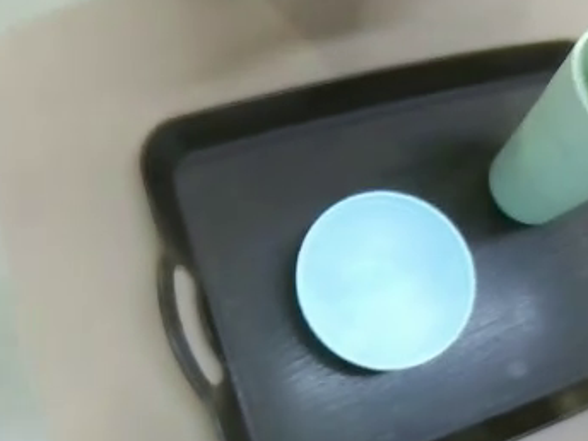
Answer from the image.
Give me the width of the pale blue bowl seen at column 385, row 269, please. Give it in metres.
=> 0.120 metres.
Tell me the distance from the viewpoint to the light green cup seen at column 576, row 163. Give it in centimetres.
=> 34.9 centimetres.
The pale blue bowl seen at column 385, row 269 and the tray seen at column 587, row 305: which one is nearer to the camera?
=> The pale blue bowl.
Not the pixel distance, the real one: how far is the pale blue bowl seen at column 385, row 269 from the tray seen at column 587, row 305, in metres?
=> 0.196 metres.
